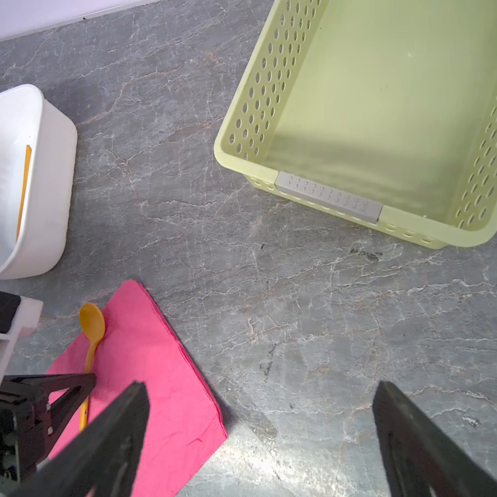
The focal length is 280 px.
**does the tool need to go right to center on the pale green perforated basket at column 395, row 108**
Yes.

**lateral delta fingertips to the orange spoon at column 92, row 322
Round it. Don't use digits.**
Left: eight inches.

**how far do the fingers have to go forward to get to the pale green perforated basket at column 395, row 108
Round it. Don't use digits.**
Ten inches.

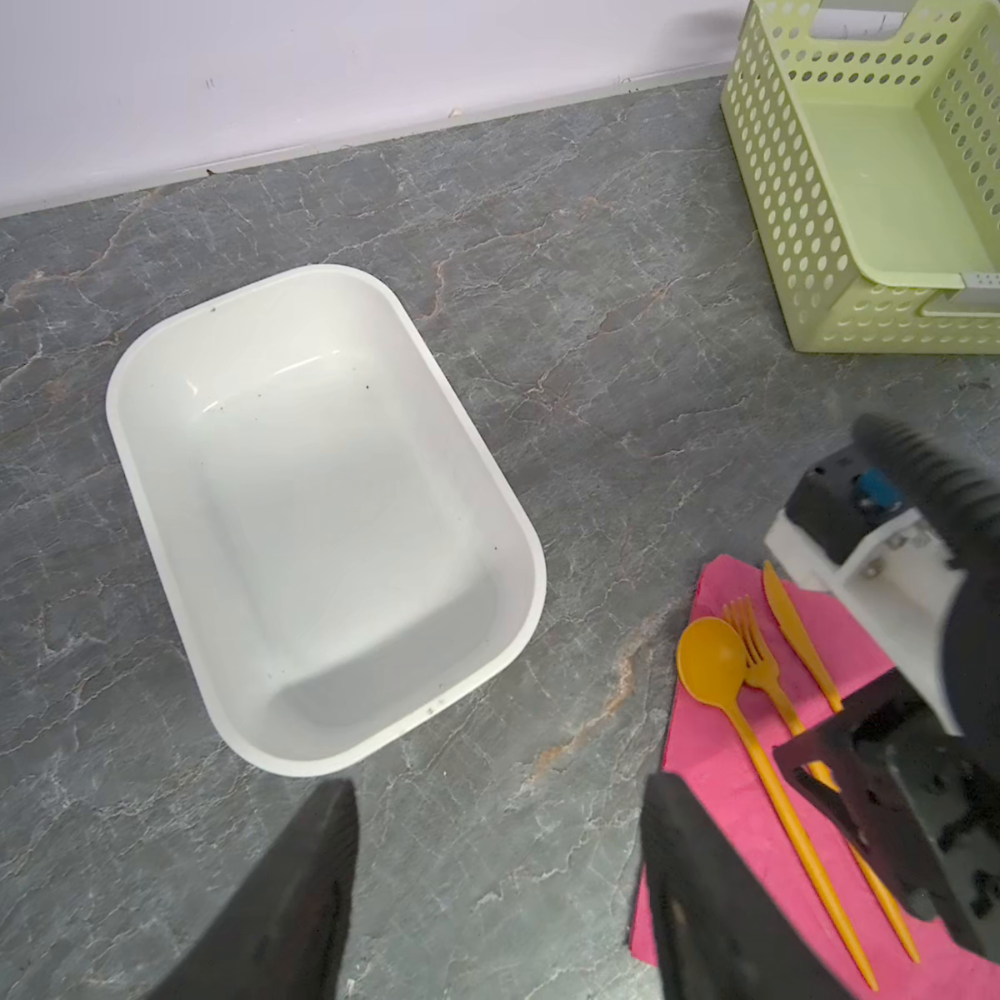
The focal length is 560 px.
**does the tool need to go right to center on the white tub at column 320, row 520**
No.

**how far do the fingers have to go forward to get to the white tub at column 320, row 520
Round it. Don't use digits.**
Nine inches.

